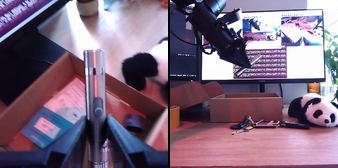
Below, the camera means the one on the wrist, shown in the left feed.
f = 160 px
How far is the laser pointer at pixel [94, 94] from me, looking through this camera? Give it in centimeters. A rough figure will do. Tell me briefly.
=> Somewhere near 11cm.
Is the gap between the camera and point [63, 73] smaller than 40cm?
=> yes
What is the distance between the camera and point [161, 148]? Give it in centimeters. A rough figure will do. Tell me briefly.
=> Point [161, 148] sits about 25cm away.
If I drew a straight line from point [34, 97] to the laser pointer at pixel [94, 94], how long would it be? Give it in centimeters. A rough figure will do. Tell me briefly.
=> The distance is about 20cm.
